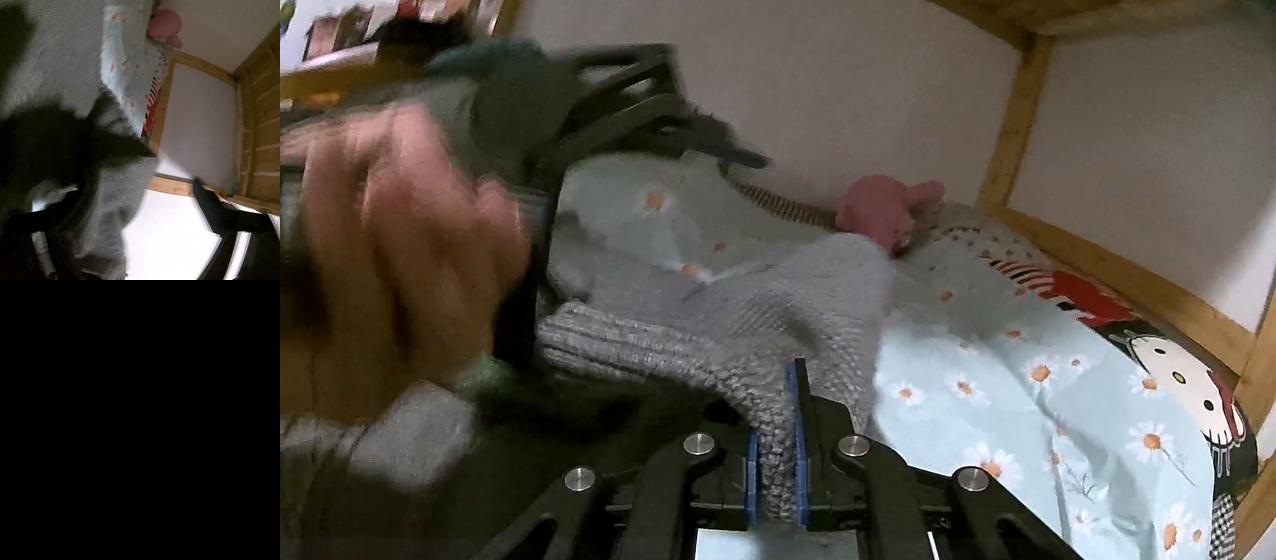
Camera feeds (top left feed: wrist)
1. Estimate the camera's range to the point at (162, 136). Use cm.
91.1cm
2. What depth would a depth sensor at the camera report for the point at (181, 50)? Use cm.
100.8cm
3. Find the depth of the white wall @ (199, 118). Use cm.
94.4cm
